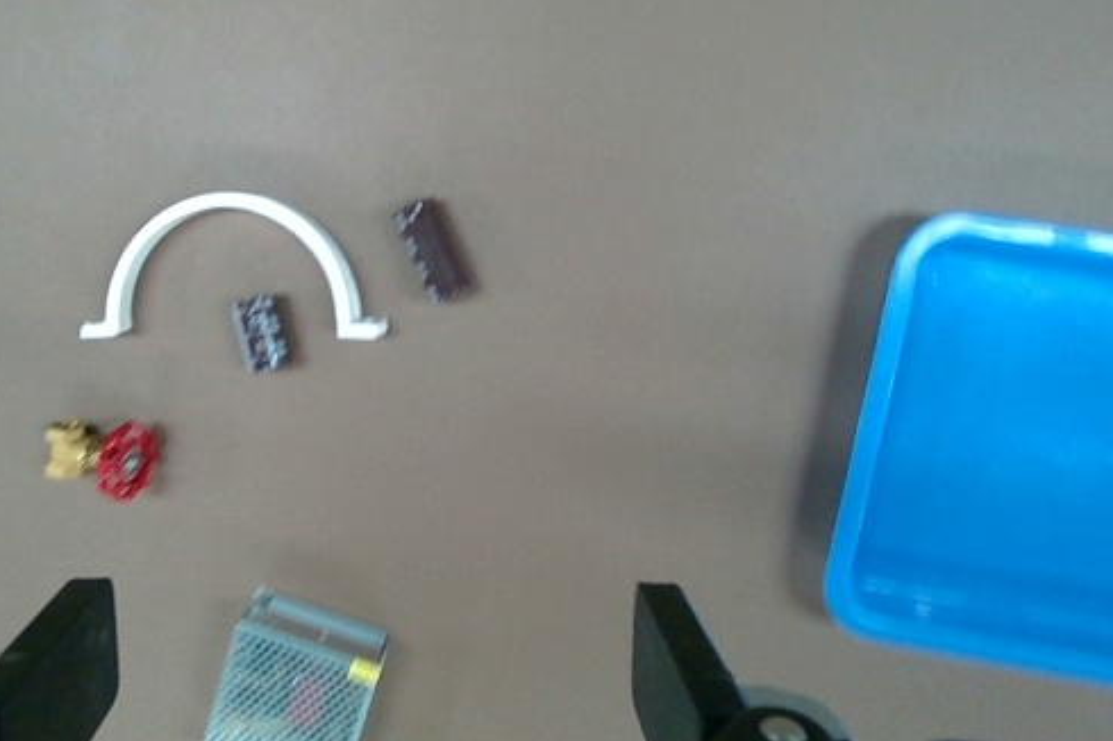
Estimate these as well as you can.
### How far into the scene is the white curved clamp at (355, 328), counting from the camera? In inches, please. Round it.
I'd say 22 in.

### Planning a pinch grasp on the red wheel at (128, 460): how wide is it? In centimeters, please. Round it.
That'd be about 4 cm.

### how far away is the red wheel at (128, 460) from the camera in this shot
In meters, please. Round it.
Estimated at 0.57 m.

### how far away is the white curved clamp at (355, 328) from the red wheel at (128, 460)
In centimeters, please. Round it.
About 17 cm, straight-line.

